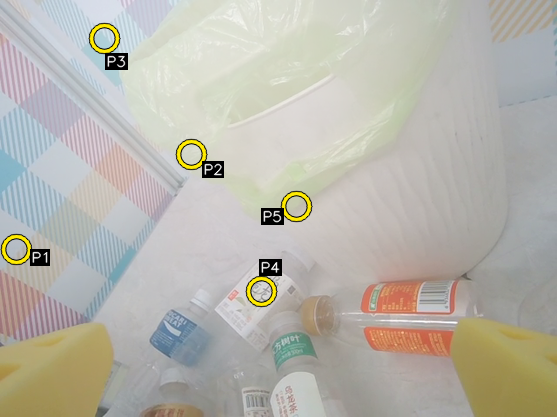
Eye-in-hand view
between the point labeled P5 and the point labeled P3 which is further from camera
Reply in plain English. Of the point labeled P5 and the point labeled P3, the more distant from the viewpoint is the point labeled P3.
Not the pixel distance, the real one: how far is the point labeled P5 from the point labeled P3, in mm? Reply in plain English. A straight line from the point labeled P5 to the point labeled P3 would be 586 millimeters long.
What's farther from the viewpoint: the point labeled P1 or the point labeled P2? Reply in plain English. In this photo, of the point labeled P1 and the point labeled P2, the more distant one is the point labeled P1.
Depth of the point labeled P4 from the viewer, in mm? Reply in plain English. The camera is separated from the point labeled P4 by 382 millimeters.
